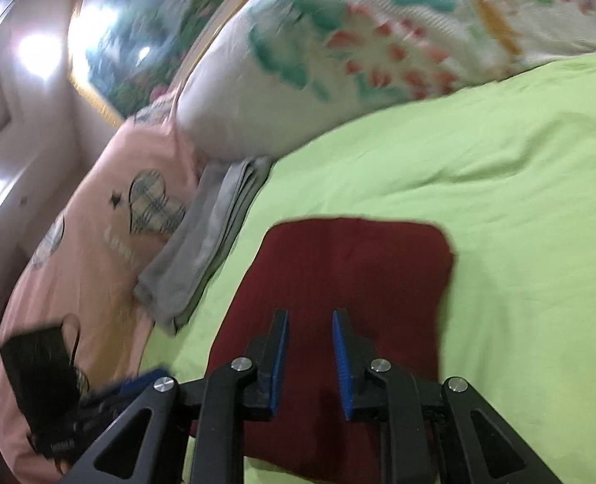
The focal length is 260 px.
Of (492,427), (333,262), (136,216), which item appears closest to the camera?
(492,427)

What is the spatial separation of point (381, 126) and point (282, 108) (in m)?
0.228

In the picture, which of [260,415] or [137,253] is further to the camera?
[137,253]

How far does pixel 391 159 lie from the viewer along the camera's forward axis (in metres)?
0.347

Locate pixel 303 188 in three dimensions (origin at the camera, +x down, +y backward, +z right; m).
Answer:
(-0.100, -0.474, 0.010)

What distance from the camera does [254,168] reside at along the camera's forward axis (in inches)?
24.21

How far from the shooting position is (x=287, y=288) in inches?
9.60

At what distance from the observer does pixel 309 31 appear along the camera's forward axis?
1.140 ft

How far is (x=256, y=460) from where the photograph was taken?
18.9 centimetres

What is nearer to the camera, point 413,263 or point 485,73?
point 413,263

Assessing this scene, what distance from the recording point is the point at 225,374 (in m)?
0.071

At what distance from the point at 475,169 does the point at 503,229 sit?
0.298 feet

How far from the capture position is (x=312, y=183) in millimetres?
462

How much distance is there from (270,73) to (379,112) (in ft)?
0.771

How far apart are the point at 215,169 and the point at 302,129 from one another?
12.65 inches

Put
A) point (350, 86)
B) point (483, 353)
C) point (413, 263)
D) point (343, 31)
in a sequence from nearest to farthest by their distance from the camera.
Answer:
1. point (483, 353)
2. point (413, 263)
3. point (343, 31)
4. point (350, 86)

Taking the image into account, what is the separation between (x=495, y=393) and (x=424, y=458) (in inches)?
5.56

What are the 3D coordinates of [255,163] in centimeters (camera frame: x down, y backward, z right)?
(-19.9, -62.7, -10.7)

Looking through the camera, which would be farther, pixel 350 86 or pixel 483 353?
pixel 350 86

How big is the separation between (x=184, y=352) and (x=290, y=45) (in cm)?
61.2

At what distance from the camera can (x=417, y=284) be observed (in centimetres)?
18.6

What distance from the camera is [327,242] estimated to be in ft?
0.875

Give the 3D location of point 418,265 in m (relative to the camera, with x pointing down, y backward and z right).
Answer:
(0.018, -0.193, 0.098)
